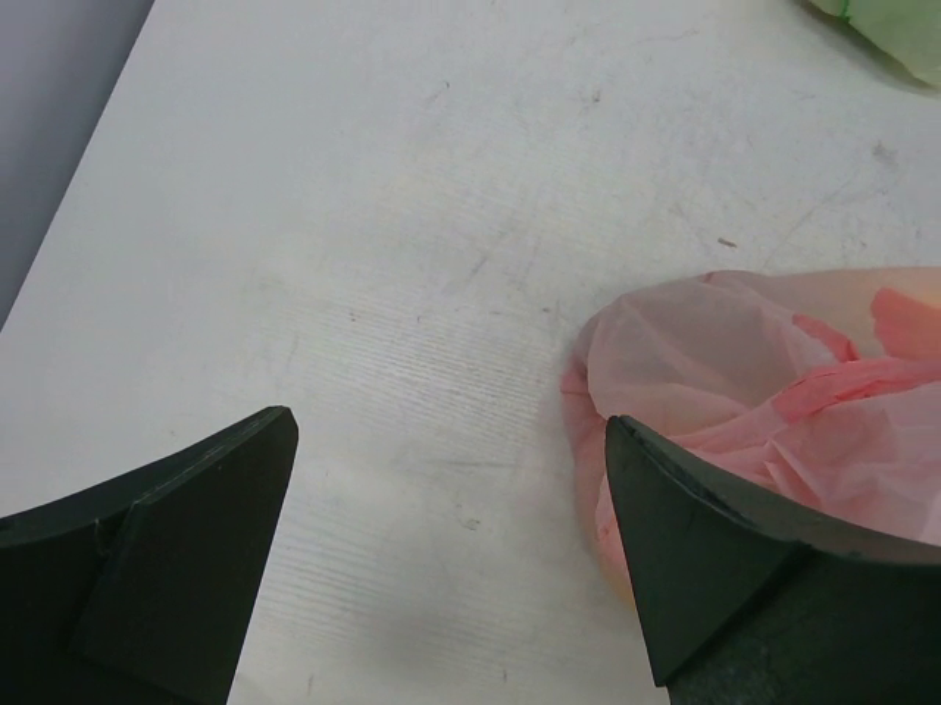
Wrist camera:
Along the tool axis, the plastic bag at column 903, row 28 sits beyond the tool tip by 11.9 inches.
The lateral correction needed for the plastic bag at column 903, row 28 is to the right.
